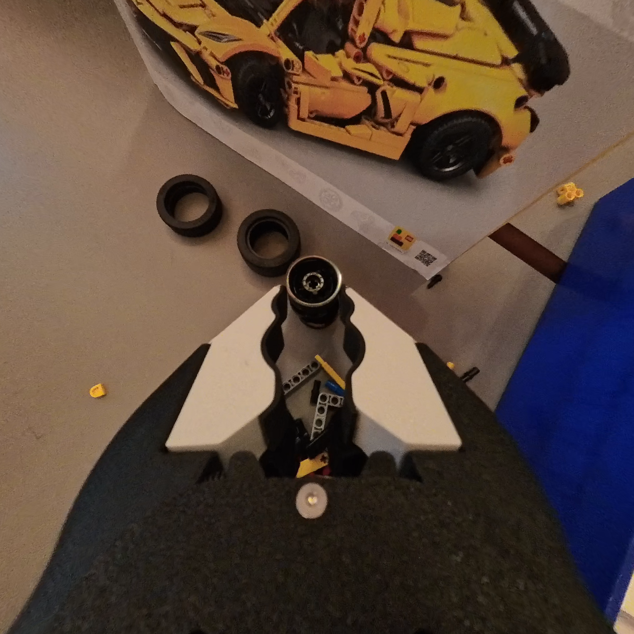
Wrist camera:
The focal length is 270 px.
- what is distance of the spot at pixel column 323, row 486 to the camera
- Approx. 0.052 meters.
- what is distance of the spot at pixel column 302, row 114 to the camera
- Approx. 0.150 meters.
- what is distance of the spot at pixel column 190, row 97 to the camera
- Approx. 0.189 meters.
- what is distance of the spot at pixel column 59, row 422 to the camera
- Approx. 0.178 meters.
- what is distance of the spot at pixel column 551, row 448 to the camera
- Approx. 0.139 meters.
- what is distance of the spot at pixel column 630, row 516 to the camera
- Approx. 0.095 meters.
